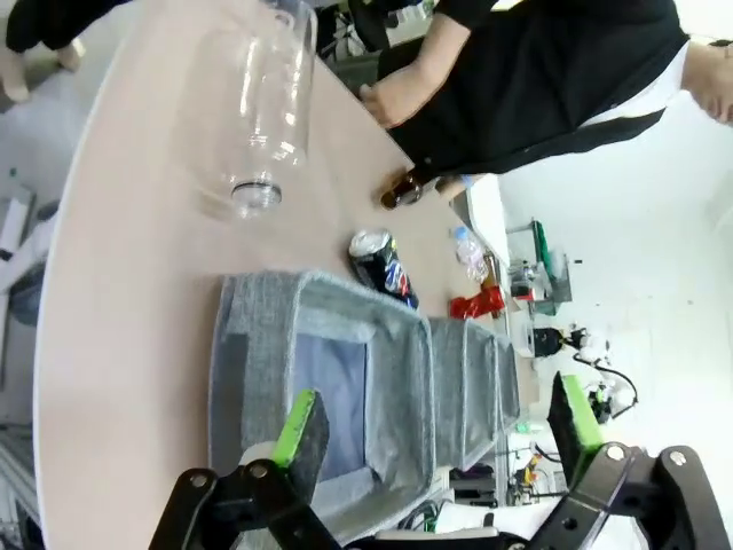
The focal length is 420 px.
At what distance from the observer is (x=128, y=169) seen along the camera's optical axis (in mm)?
265

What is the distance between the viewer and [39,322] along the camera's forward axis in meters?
0.195

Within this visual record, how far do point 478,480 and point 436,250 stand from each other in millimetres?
1802

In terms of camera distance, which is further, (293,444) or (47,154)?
(47,154)

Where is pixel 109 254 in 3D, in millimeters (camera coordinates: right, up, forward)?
(-176, 18, 246)

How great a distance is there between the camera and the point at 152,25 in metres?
0.280

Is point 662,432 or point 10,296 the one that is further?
point 662,432

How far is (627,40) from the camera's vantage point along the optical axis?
477mm

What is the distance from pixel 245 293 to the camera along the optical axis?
0.309 metres

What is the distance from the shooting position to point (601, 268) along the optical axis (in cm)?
332.0

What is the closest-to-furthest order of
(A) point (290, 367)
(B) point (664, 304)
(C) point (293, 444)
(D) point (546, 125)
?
(C) point (293, 444) < (A) point (290, 367) < (D) point (546, 125) < (B) point (664, 304)

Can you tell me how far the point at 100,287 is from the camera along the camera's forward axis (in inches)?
9.34

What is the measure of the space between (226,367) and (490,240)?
4.133 feet

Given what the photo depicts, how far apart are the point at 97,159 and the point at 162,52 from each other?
12.5 centimetres

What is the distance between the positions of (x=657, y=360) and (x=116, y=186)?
380.5 cm

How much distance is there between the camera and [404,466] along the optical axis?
19.21 inches

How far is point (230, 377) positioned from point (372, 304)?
17.7 centimetres

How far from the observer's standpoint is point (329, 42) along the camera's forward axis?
2.100m

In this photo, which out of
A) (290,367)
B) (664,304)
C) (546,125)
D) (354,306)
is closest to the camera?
(290,367)

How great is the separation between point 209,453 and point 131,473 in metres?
0.071

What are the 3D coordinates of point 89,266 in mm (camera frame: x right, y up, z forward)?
(-182, 10, 232)

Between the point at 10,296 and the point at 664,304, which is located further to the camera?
the point at 664,304

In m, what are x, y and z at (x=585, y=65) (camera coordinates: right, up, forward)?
(0.342, 0.336, 0.524)
